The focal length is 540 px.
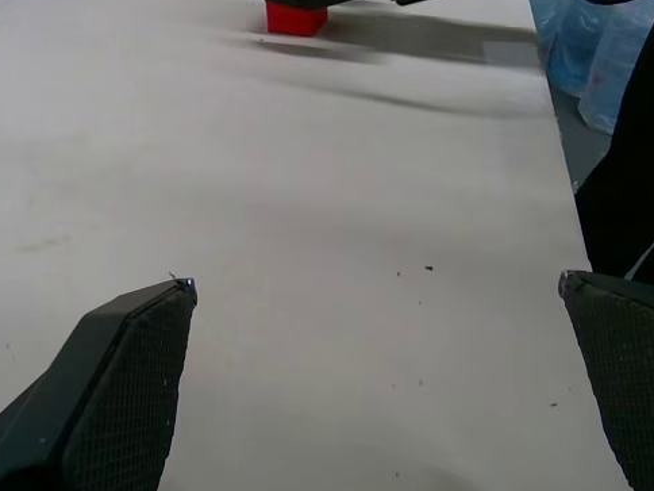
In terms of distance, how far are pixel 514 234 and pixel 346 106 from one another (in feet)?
0.40

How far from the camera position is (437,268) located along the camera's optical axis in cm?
19.4

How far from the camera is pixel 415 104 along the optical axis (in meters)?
0.29

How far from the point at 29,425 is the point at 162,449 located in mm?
26

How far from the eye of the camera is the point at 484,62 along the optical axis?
0.32 metres

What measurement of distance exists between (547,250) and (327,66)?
17.8 cm

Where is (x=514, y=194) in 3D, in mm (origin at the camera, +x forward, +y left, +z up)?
(230, -81, 22)

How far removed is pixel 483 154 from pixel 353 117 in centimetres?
6.9

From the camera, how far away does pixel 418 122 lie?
27.4 centimetres

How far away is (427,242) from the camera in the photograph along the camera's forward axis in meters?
0.20

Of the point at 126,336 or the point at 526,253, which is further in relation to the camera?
the point at 526,253

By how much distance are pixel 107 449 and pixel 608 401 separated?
0.08 meters

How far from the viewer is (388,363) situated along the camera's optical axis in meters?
0.16

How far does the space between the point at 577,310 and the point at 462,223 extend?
120mm

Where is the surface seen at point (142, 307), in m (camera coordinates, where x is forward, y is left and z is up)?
(0.081, 0.028, -0.010)

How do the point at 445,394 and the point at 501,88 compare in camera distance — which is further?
the point at 501,88

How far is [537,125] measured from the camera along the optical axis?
10.62 inches

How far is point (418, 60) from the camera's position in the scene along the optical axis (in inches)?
12.64

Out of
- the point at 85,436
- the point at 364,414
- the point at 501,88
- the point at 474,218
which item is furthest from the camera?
the point at 501,88

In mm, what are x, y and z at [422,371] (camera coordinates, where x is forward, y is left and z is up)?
(160, -29, -38)

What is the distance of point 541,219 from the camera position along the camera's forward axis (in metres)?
0.22

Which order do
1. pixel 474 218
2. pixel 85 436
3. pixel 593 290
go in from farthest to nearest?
pixel 474 218, pixel 593 290, pixel 85 436

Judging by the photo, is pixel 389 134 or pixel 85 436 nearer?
pixel 85 436
